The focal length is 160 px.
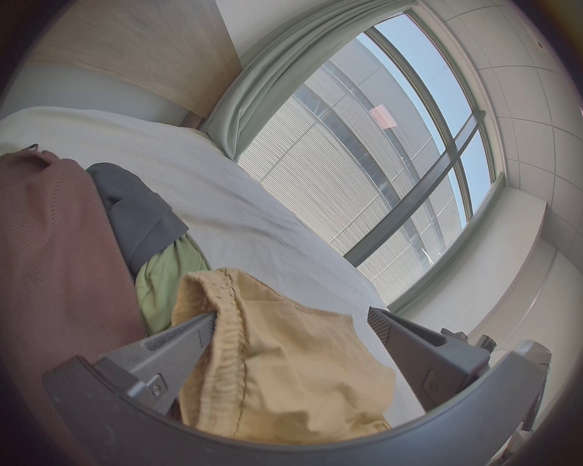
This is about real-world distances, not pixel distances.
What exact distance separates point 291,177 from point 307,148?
235 mm

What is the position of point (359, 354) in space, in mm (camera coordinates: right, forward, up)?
(168, 304, -298)

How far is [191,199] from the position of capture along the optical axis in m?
0.277

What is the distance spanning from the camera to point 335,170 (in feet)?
3.596

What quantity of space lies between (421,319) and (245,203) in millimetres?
2144

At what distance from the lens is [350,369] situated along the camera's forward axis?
23.2 centimetres

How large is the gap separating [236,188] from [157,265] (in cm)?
46.9

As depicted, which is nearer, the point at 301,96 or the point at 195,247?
the point at 195,247

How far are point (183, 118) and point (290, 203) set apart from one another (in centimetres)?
87.4

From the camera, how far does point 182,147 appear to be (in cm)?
40.7

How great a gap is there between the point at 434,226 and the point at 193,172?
6.698ft

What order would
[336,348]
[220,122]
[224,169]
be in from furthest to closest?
1. [220,122]
2. [224,169]
3. [336,348]

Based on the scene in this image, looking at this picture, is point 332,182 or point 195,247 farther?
point 332,182

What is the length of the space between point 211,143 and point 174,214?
795 millimetres

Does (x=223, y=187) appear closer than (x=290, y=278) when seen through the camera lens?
No

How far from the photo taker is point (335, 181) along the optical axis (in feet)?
3.707

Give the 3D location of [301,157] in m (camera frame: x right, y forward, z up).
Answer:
(0.069, 1.032, 0.531)

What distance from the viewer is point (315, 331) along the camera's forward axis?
9.86 inches

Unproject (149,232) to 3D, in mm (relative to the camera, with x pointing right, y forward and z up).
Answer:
(-140, 122, 0)

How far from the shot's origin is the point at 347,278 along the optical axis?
80.9 centimetres

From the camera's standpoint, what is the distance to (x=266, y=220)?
1.780 feet

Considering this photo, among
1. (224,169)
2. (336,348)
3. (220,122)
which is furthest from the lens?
(220,122)

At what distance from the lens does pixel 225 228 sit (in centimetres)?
30.8
